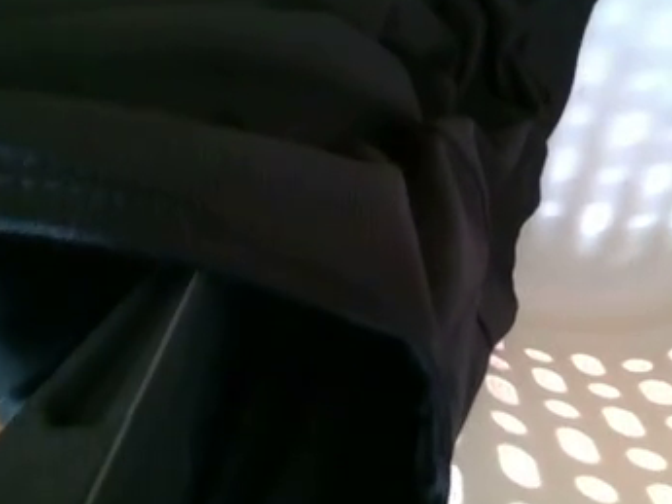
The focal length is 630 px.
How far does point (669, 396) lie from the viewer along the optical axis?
31.0cm

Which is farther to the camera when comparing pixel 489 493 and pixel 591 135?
pixel 591 135

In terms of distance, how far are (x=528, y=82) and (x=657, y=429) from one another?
213mm

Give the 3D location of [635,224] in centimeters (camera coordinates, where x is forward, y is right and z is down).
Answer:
(40.5, 20.5, -1.9)

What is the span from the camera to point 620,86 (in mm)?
394

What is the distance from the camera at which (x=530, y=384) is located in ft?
1.014

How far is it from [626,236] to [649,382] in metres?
0.119

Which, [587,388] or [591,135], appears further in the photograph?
[591,135]

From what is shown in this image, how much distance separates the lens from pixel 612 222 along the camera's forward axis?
16.03 inches

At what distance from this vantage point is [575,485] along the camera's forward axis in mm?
229

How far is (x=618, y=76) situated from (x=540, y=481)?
0.936 ft

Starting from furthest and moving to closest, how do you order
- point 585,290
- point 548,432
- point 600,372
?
point 585,290 > point 600,372 > point 548,432

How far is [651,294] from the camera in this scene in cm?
40.8

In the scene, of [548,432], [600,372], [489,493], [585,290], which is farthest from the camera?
[585,290]

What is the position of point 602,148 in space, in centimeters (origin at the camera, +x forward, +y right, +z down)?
(40.2, 17.9, -7.0)

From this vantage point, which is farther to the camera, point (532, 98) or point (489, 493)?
point (532, 98)

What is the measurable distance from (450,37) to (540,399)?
0.695 feet

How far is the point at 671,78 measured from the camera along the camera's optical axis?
38.9 centimetres

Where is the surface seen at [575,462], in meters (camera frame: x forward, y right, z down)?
(0.246, 0.098, 0.087)

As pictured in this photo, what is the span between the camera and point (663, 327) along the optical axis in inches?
15.12

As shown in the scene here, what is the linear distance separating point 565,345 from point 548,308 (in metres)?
0.045

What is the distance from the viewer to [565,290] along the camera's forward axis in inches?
16.37

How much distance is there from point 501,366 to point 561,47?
0.678 feet
